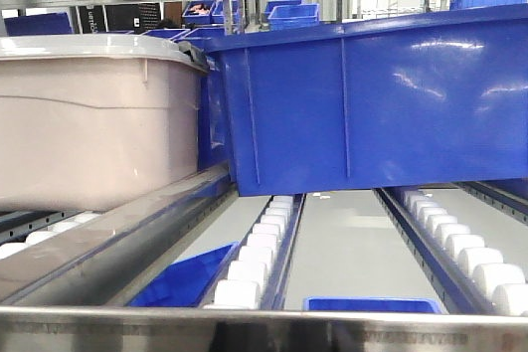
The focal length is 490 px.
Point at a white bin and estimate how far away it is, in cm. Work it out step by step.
Position in the image: (74, 121)
Endpoints: (78, 35), (78, 208)
Size in the image = 208 − 35 = 173 px
Physical size ≈ 15.0 cm
Distance from the camera = focal length × physical size / size in the image = 490 × 15.0 / 173 = 42.5 cm
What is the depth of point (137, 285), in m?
0.31
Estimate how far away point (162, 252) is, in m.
0.36
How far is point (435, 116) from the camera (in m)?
0.51
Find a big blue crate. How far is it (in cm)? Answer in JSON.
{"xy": [478, 93], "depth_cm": 50.3}
